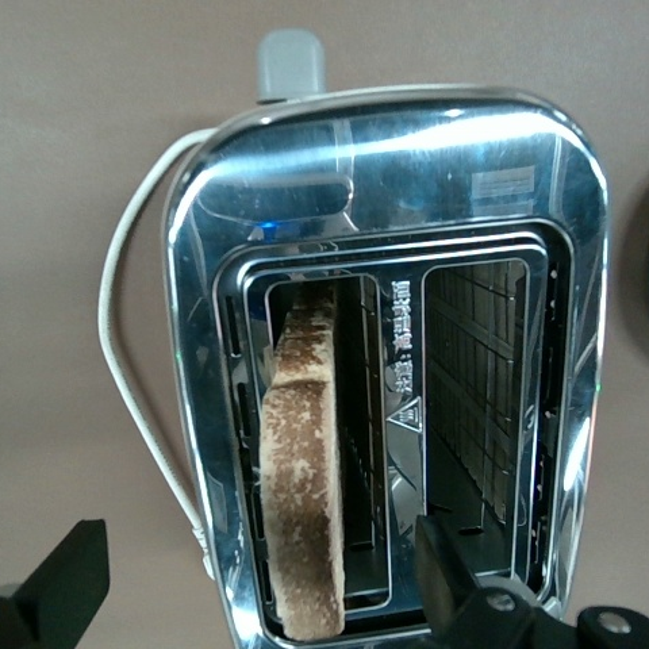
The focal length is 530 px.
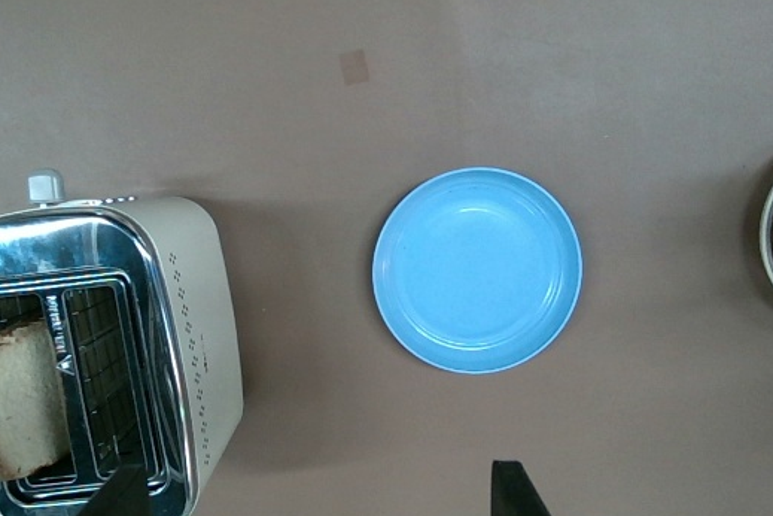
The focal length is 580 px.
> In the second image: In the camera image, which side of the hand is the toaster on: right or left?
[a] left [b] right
a
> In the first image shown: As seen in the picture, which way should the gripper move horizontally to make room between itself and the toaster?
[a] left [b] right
a
